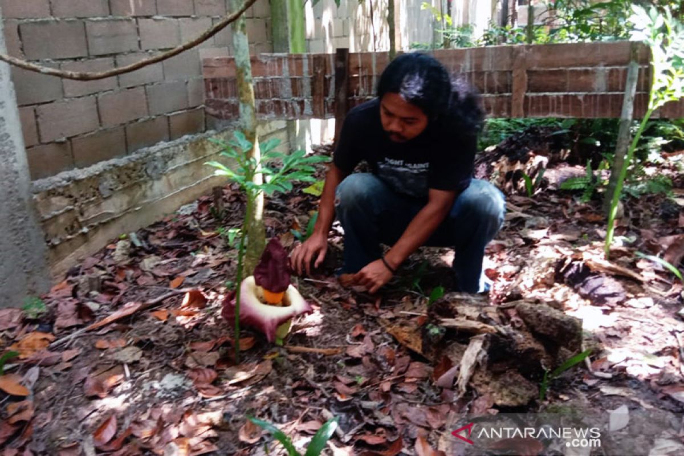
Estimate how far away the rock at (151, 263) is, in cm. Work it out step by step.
Opposite edges: (142, 269), (159, 256)
True span ≈ 11.1 cm
Apparent span = √((159 − 142)² + (269 − 256)²) = 21 px
Focal length ≈ 600 px
Distance from the camera = focal length × true span / apparent span = 600 × 11.1 / 21 = 317.1 cm
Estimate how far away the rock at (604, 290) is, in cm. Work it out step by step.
Opposite edges: (579, 283), (625, 298)
True span ≈ 21.2 cm
Apparent span = √((625 − 579)² + (298 − 283)²) = 48 px
Distance from the camera = focal length × true span / apparent span = 600 × 21.2 / 48 = 265.0 cm
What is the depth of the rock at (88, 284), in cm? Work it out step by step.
Opposite edges: (76, 285), (101, 285)
True span ≈ 11.4 cm
Apparent span = 101 − 76 = 25 px
Distance from the camera = focal length × true span / apparent span = 600 × 11.4 / 25 = 273.6 cm
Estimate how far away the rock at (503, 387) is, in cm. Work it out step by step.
Opposite edges: (470, 386), (537, 388)
True span ≈ 22.1 cm
Apparent span = √((537 − 470)² + (388 − 386)²) = 67 px
Distance from the camera = focal length × true span / apparent span = 600 × 22.1 / 67 = 197.9 cm
